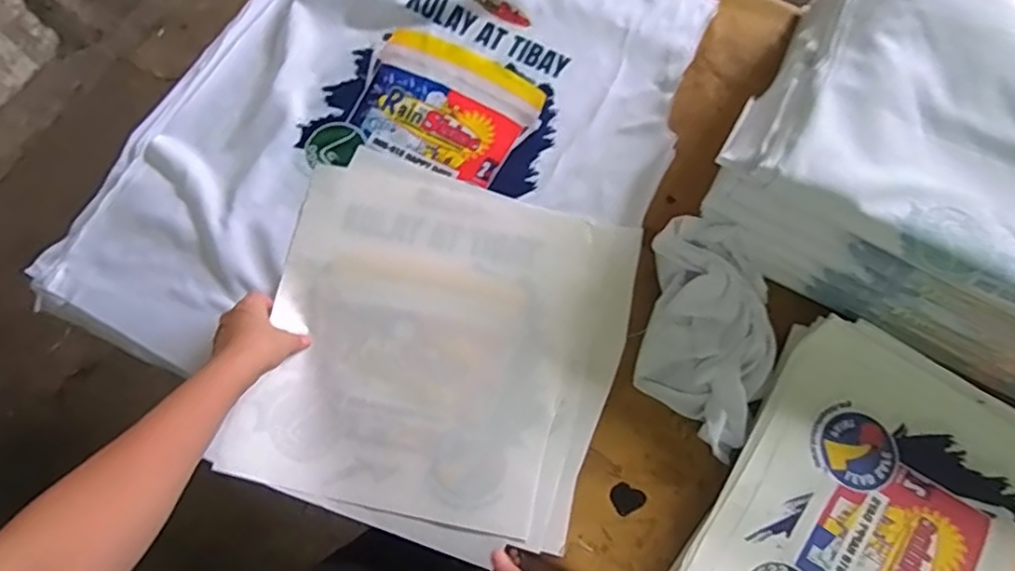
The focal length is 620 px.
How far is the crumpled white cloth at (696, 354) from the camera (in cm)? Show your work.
Edge pixels: (731, 226), (701, 439)
Physical size: about 22.5 cm
Apparent size = sqrt((731 - 701)^2 + (439 - 226)^2) = 215 px
Distance = focal length * physical size / apparent size = 620 * 22.5 / 215 = 64.9 cm
